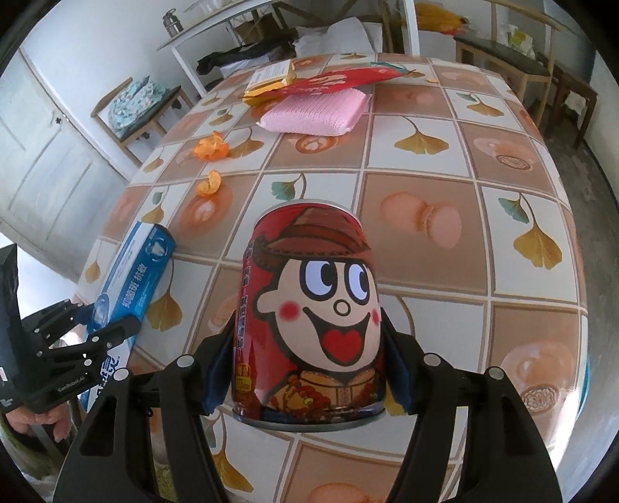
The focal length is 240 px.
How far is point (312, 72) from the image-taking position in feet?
1.105

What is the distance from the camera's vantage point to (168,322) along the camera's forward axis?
0.172 metres

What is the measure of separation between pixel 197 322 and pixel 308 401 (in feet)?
0.428

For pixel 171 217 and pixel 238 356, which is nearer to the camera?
pixel 238 356

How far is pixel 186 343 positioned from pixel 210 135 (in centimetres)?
30.0

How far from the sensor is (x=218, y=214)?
0.696 ft

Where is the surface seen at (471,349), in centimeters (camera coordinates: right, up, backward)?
(9.4, -5.4, -10.6)

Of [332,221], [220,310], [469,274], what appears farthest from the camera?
[220,310]

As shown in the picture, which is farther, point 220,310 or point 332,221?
point 220,310

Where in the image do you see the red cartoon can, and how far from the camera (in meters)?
(310, 310), 0.078 meters

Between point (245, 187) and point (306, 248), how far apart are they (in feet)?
0.510

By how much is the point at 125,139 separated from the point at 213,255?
55.06 inches

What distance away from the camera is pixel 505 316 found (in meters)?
0.106

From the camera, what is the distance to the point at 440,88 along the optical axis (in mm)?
230

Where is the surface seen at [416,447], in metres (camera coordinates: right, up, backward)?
(0.027, -0.047, -0.040)

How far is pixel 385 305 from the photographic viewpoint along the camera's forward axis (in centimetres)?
13.4

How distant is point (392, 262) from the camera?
146mm

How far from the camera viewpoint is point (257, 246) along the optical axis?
3.93 inches
